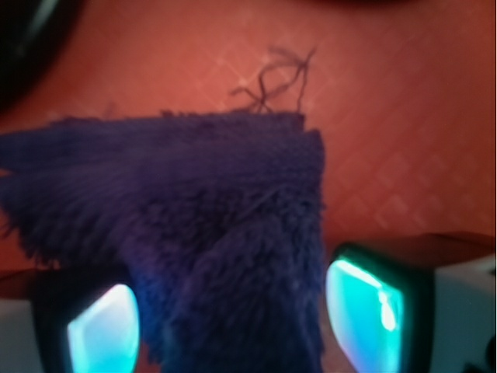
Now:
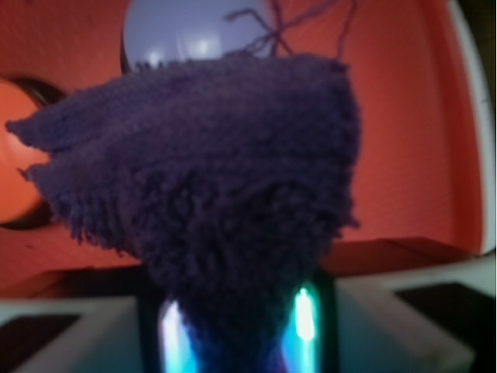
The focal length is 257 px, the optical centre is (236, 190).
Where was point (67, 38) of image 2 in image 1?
out of view
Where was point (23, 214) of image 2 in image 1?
out of view
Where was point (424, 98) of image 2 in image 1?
out of view
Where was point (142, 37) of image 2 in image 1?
out of view
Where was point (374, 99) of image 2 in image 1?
out of view
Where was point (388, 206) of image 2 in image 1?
out of view
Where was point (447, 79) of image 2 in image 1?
out of view
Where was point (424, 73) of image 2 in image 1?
out of view
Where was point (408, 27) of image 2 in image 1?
out of view
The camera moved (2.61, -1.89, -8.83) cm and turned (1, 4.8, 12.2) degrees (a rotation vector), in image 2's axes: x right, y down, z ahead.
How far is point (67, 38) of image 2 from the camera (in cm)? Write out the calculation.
Same point in image 1: out of view, so can't triangulate
Estimated depth: about 13.7 cm
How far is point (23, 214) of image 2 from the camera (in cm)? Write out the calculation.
Same point in image 1: out of view, so can't triangulate
Estimated depth: about 11.5 cm
